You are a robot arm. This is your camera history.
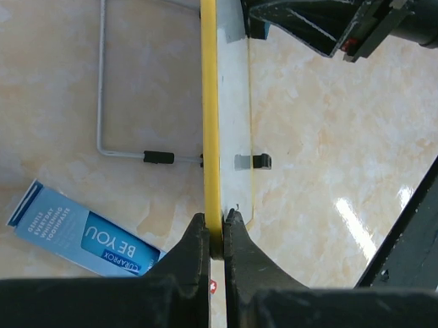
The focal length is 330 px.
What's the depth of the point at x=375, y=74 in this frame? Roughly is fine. 47cm
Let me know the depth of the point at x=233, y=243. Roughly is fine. 11cm
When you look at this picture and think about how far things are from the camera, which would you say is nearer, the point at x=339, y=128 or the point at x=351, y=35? The point at x=351, y=35
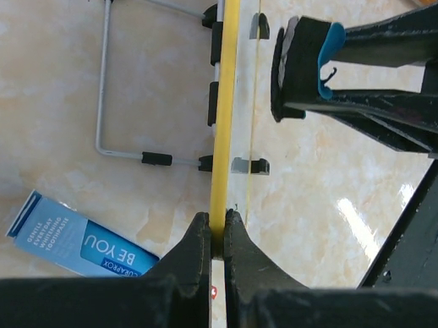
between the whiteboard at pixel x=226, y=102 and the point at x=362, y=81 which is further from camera The point at x=362, y=81
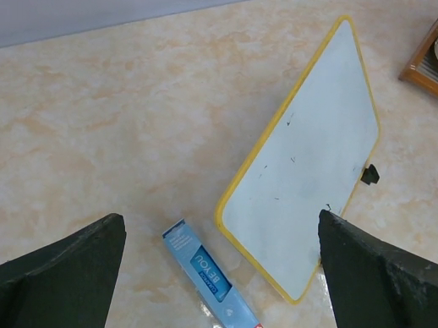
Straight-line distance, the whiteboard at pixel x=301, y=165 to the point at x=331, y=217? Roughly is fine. 23cm
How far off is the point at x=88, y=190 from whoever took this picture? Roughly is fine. 46cm
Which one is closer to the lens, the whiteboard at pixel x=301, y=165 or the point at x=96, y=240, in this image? The point at x=96, y=240
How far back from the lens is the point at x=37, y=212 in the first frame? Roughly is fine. 22cm
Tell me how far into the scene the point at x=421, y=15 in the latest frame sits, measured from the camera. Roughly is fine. 65cm
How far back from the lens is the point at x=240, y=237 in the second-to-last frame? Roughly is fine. 11cm
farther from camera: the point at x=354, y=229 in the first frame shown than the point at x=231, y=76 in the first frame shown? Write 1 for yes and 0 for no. 1
